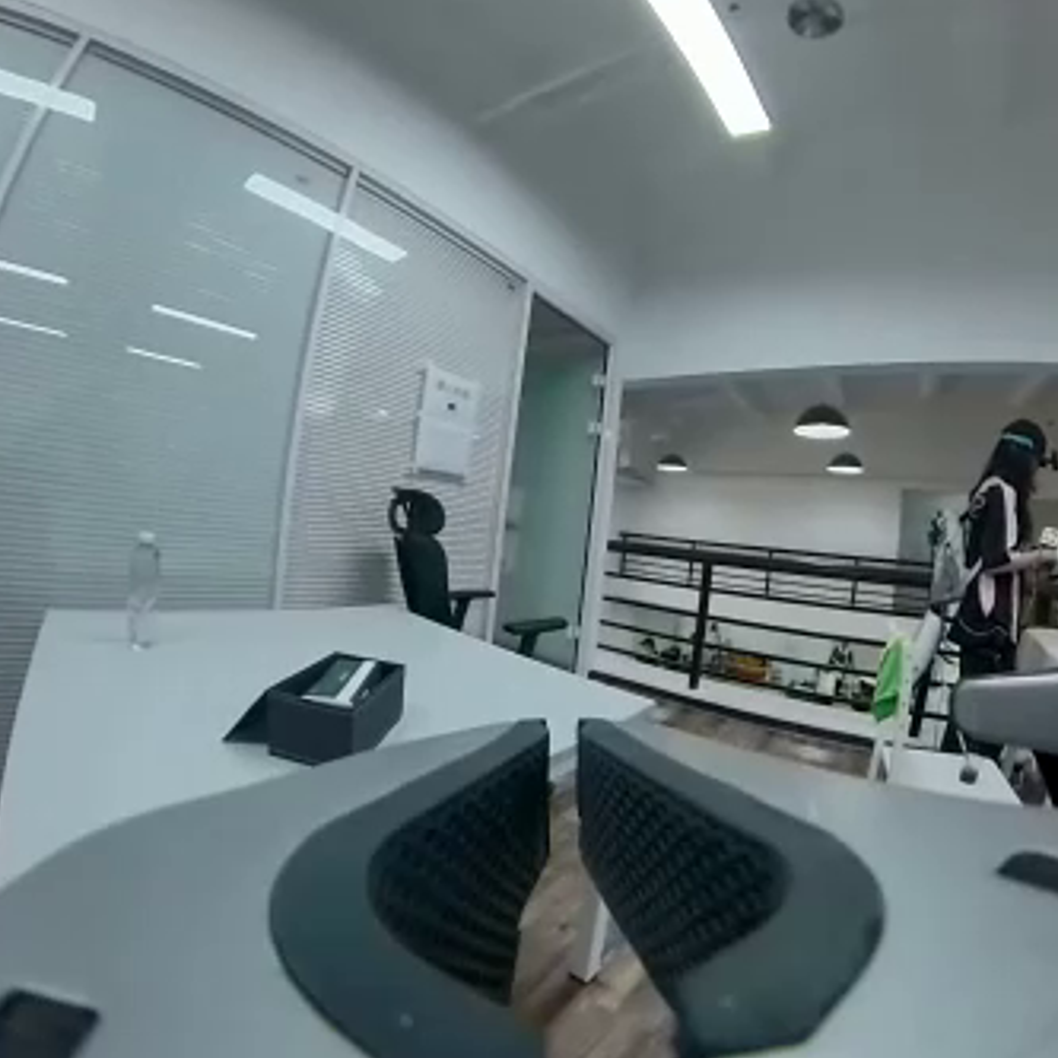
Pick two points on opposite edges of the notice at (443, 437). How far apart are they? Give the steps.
Physical span: about 46.9 cm
Edges: (439, 477), (452, 373)
Span in the image = sqrt((452 - 439)^2 + (477 - 373)^2) = 105 px
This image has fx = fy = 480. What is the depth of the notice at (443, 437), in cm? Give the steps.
Depth = focal length * physical span / span in the image = 480 * 46.9 / 105 = 214.4 cm
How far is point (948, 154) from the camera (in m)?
1.881
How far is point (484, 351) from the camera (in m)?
2.243
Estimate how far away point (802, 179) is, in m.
2.554
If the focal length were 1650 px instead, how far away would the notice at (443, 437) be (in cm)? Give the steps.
Depth = focal length * physical span / span in the image = 1650 * 46.9 / 105 = 737.0 cm
